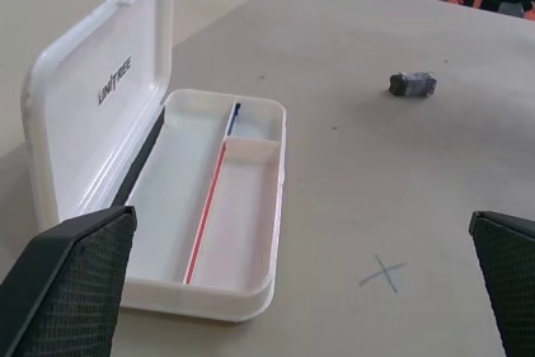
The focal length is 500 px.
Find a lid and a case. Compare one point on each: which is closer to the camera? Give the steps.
Lid: pixel (94, 92), depth ≈ 22.5 cm
Case: pixel (192, 158), depth ≈ 30.5 cm
Compare the depths: 22.5 < 30.5
Answer: lid
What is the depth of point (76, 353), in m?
0.072
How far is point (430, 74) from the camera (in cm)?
48.2
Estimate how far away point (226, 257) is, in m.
0.235
